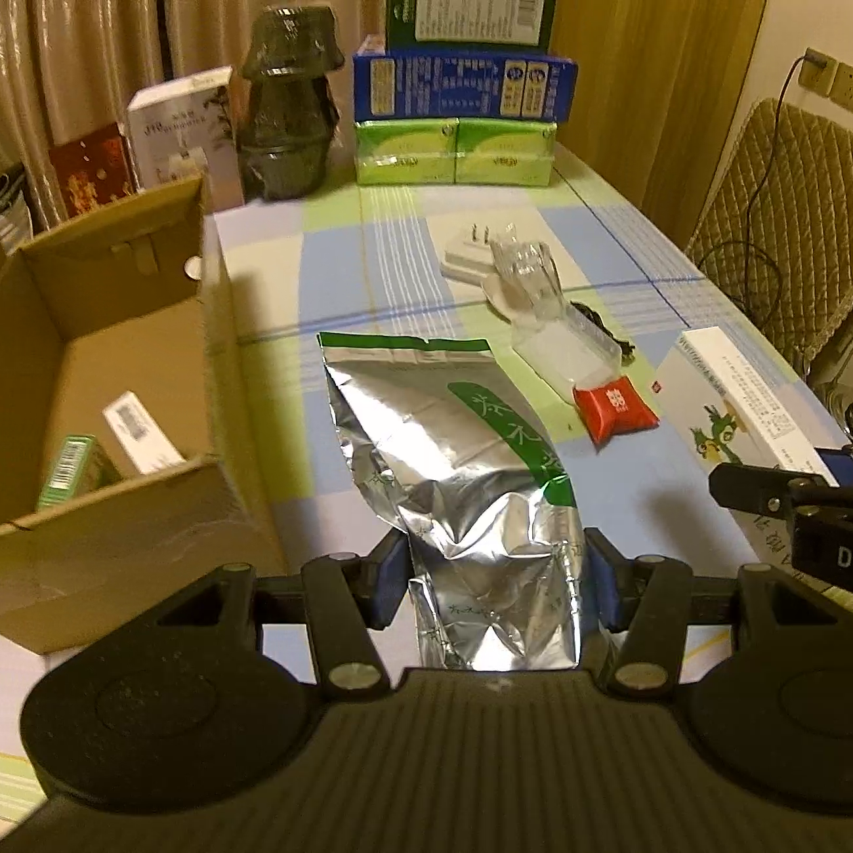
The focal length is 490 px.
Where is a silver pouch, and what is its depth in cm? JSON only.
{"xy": [456, 485], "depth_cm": 13.6}
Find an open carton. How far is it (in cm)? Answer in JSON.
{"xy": [121, 420], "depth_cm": 23.5}
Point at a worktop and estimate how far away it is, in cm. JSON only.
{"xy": [390, 262], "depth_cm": 48.2}
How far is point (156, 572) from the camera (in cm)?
19.2
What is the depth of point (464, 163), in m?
0.59
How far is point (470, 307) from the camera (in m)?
0.45
